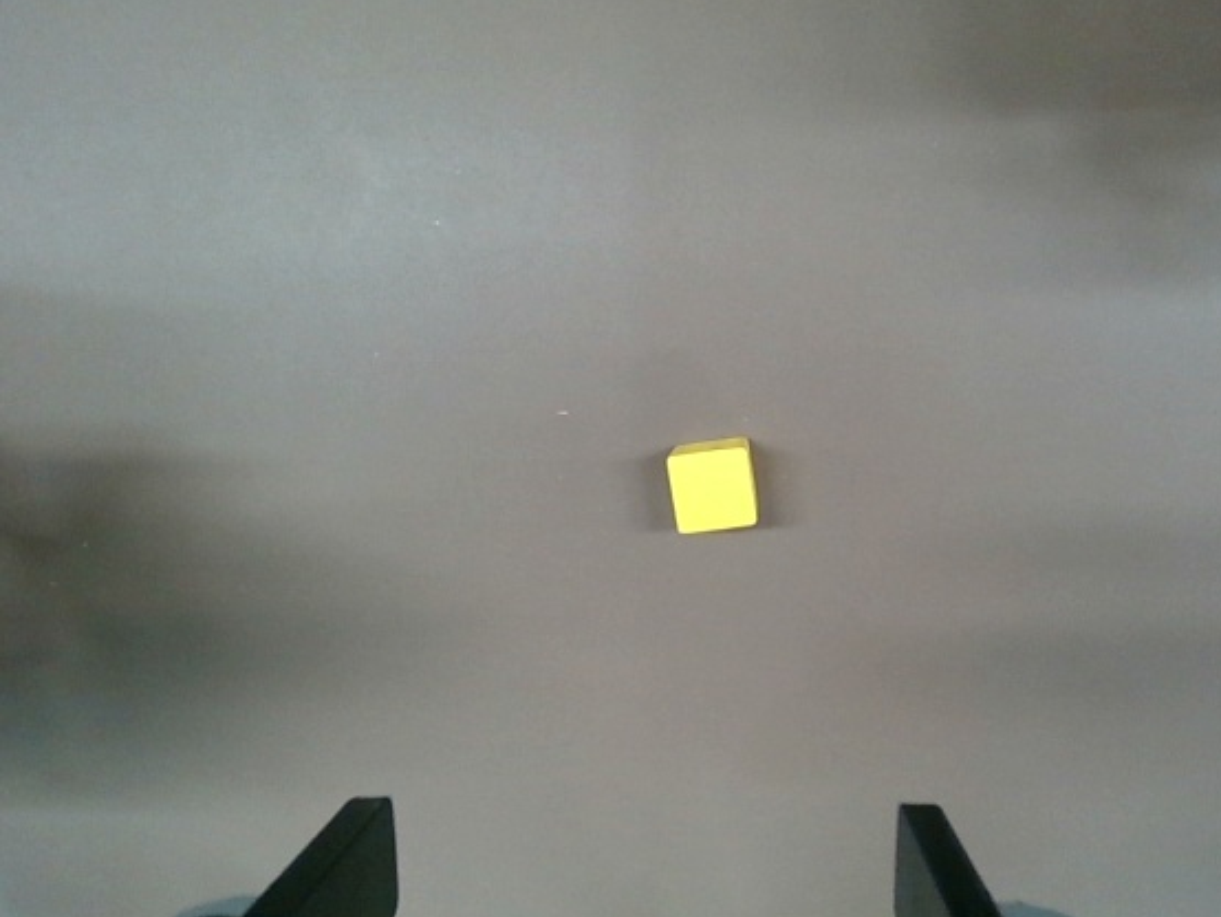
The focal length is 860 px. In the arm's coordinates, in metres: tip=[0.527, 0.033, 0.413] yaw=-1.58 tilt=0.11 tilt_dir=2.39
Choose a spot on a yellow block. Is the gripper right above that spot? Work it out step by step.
Yellow block: at (712, 472)
Where the gripper would land: (733, 492)
Offset right in the image ≈ -0.012 m
Offset up in the image ≈ 0.012 m
Image right, in the arm's axes = (cos(yaw), sin(yaw)) = (cos(-1.58), sin(-1.58)) = (-0.009, -1.000)
Image up, in the arm's axes = (-sin(yaw), cos(yaw)) = (1.000, -0.009)
Move = offset right × image right + offset up × image up = -0.012 × (-0.009, -1.000) + 0.012 × (1.000, -0.009) = (0.012, 0.012) m
Target = tip + move = (0.527, 0.033) + (0.012, 0.012) = (0.539, 0.045) m
Length of the move = √(0.012² + 0.012²) = 0.017 m
Lined up (within 0.02 m)? 0.017 < 0.02, so yes
